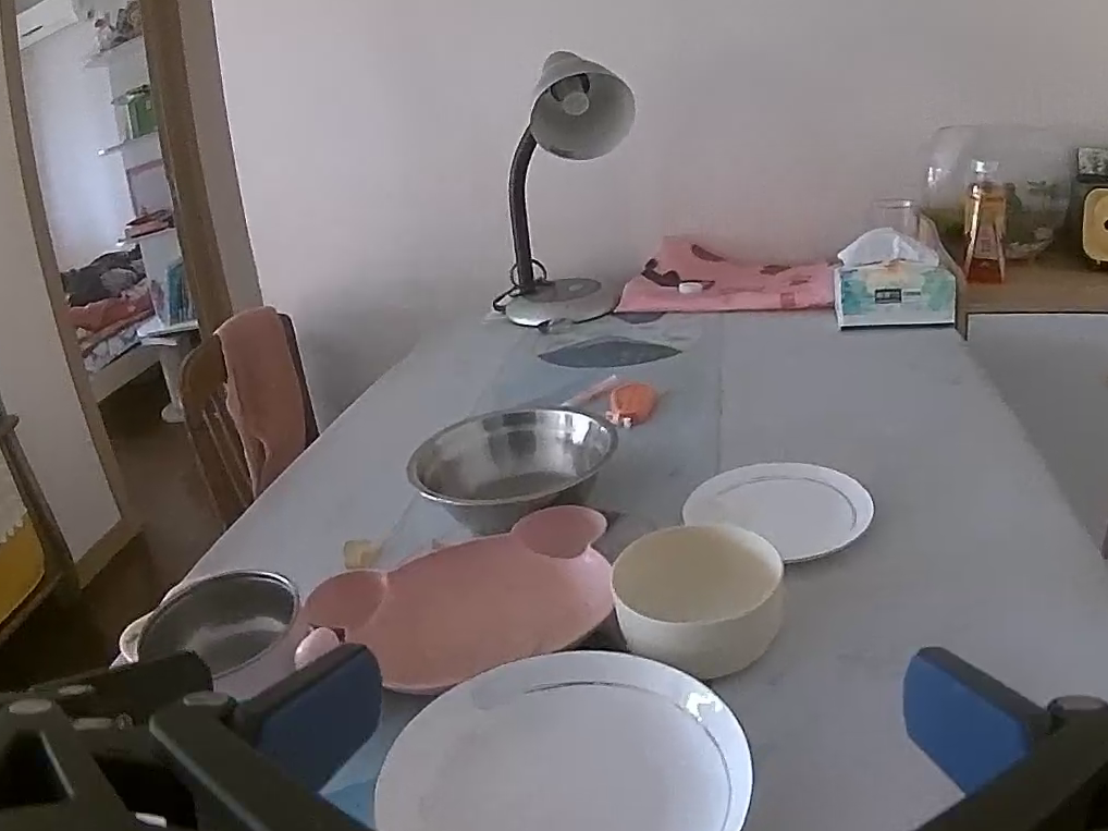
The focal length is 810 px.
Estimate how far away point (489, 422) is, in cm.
78.5
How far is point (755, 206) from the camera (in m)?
1.37
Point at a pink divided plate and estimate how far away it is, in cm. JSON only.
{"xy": [454, 613], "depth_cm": 59.1}
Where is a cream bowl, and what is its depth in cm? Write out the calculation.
Position in the image: (696, 594)
Opposite edges: (615, 602), (783, 602)
Size in pixels = 783 - 615 = 168 px
True size ≈ 10.9 cm
Distance from the camera = focal length × true size / size in pixels = 810 × 10.9 / 168 = 52.6 cm
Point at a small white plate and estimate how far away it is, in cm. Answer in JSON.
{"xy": [804, 510], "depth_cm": 68.8}
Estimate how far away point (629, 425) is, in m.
0.88
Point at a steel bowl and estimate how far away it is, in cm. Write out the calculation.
Position in the image: (490, 471)
Opposite edges: (427, 498), (610, 427)
Size in pixels = √((610 - 427)² + (498 - 427)²) = 196 px
True size ≈ 18.2 cm
Distance from the camera = focal length × true size / size in pixels = 810 × 18.2 / 196 = 75.2 cm
